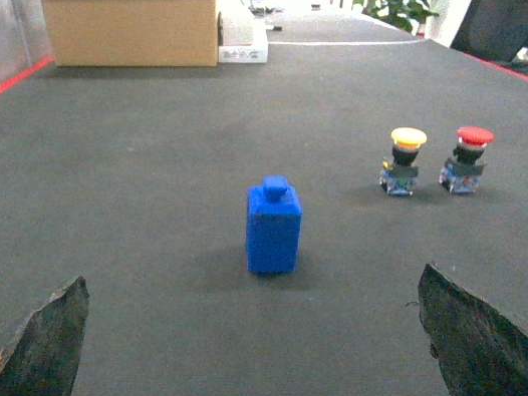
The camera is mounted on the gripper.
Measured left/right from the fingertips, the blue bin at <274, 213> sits 0.04 m to the right.
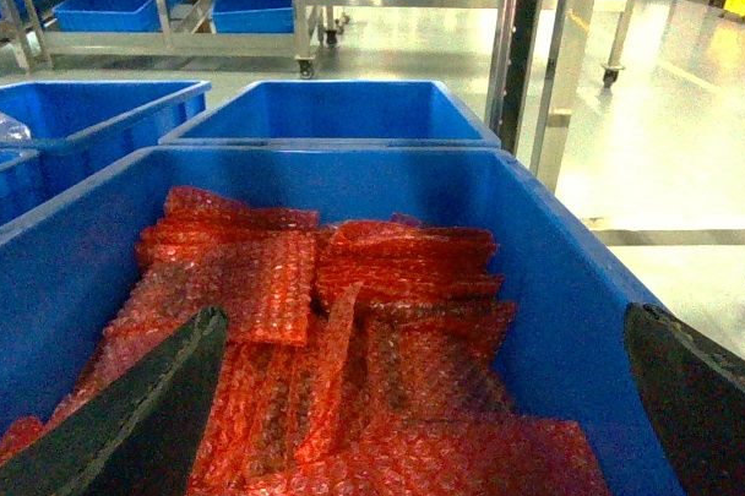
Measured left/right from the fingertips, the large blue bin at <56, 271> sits 0.22 m to the left.
